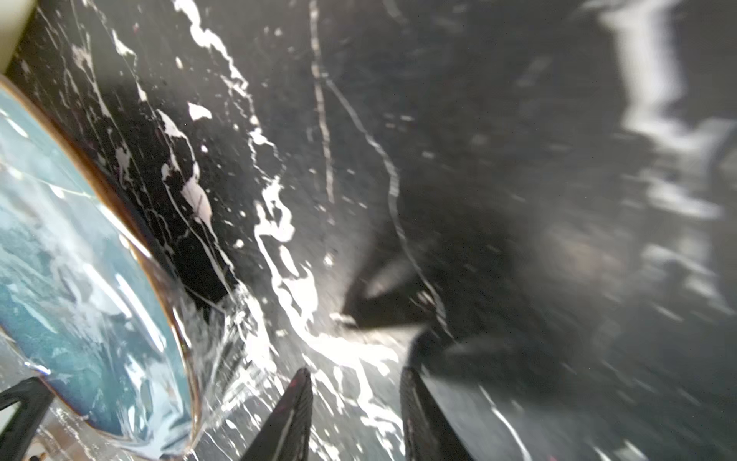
**Question:** please estimate depth for the spot at (450,444)
Give it in mm.
**Answer:** about 62 mm

**Question:** camera to the spot at (323,297) distance pls
Give it in mm.
**Answer:** about 108 mm

**Question:** What's the range from the camera to the spot at (569,305), in mm?
**Answer:** about 74 mm

**Question:** Which of the spot at (152,230) and the spot at (562,390) is at the front, depth-wise?
**Answer:** the spot at (562,390)

